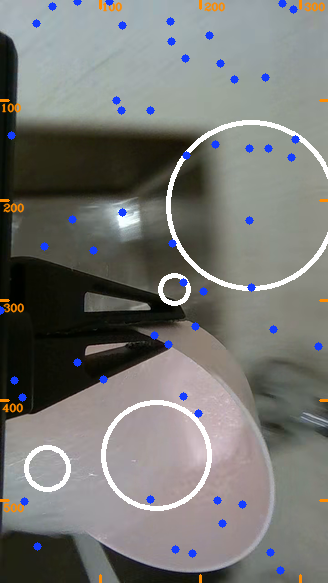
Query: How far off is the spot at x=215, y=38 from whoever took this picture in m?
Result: 0.279m
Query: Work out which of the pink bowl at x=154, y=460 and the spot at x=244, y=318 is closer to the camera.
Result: The pink bowl at x=154, y=460
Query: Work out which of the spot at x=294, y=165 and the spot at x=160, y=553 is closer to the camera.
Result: The spot at x=160, y=553
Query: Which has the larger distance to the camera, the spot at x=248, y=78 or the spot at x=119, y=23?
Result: The spot at x=248, y=78
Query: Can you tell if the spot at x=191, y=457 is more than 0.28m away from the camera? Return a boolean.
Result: False
